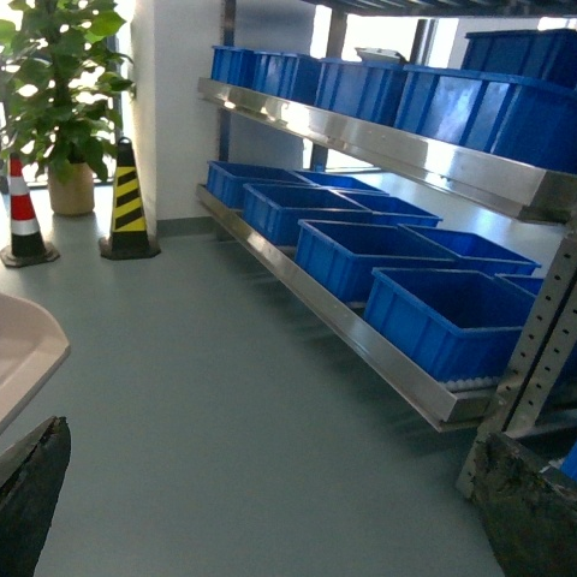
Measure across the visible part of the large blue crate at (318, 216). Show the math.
Physical size ≈ 55.1 cm
Endpoints: (243, 212), (368, 220)
Apparent size = √((368 - 243)² + (220 - 212)²) = 125 px
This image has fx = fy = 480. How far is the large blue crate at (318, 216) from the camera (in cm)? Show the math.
Distance from the camera = focal length × physical size / apparent size = 480 × 55.1 / 125 = 211.6 cm
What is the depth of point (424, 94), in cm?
118.6
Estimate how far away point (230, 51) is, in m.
2.173
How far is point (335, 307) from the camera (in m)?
1.583
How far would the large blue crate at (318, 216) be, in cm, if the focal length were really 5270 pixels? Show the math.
Distance from the camera = focal length × physical size / apparent size = 5270 × 55.1 / 125 = 2323.0 cm
